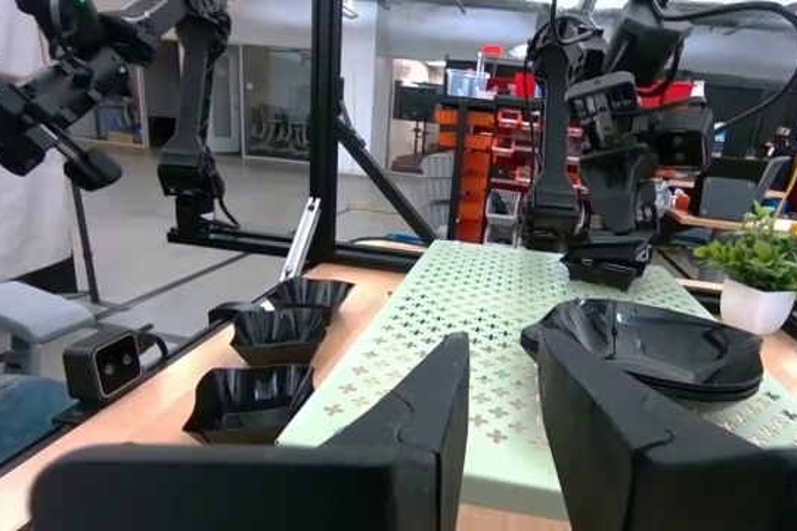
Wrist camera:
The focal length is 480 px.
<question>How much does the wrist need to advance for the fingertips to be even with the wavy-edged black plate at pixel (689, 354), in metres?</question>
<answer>0.081 m</answer>
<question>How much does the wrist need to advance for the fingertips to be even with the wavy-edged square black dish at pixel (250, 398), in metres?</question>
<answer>0.234 m</answer>
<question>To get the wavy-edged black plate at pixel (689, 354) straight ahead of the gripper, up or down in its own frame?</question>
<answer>down</answer>
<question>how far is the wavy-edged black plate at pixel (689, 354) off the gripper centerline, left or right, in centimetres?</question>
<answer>right 9.0 cm</answer>
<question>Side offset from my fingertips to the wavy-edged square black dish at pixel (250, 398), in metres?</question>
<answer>left 0.181 m</answer>
